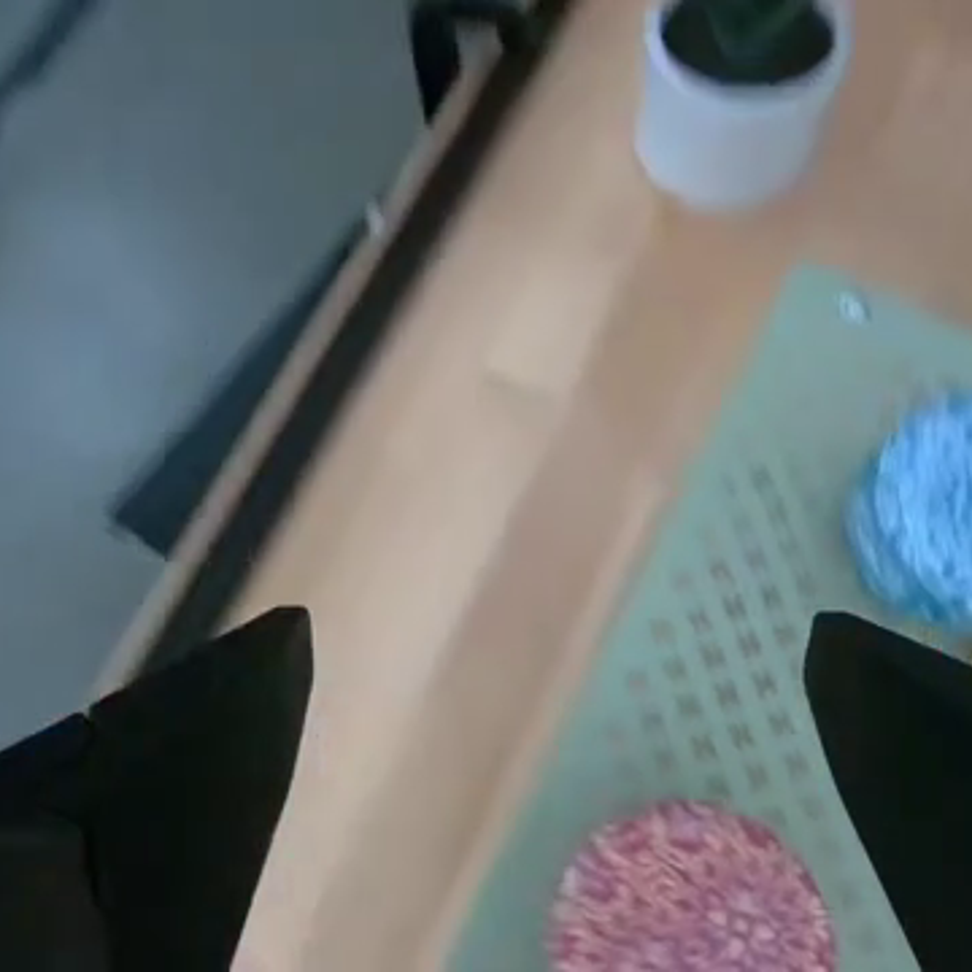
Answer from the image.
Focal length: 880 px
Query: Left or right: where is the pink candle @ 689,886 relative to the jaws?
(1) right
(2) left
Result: (1) right
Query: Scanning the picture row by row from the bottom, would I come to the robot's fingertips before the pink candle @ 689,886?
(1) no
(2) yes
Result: (1) no
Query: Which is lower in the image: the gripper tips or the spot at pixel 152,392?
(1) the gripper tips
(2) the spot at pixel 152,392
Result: (1) the gripper tips
